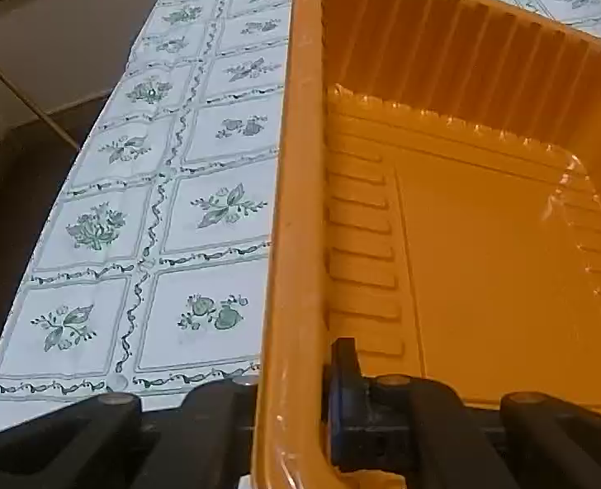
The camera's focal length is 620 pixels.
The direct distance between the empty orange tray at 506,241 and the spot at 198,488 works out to 0.209 meters.
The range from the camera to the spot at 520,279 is 0.237 meters.
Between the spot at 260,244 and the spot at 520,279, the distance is 0.163 meters.
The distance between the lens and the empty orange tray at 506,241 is 0.251 meters.
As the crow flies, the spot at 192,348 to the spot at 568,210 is 0.200 meters.
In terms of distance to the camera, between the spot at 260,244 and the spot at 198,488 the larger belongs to the spot at 260,244.
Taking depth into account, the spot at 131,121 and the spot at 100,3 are 1.108 meters apart.
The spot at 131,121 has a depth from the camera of 0.489 meters.
